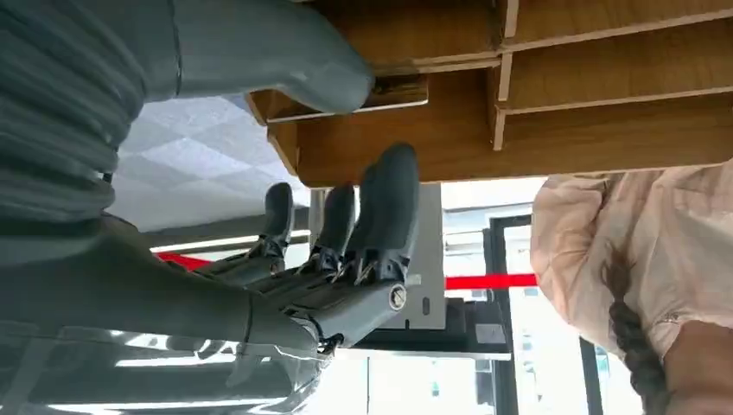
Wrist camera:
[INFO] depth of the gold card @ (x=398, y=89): 141 millimeters.
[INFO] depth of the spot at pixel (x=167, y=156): 2569 millimeters.
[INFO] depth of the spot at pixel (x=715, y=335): 574 millimeters.
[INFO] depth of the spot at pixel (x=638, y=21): 118 millimeters.
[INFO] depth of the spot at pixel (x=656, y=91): 138 millimeters.
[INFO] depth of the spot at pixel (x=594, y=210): 755 millimeters.
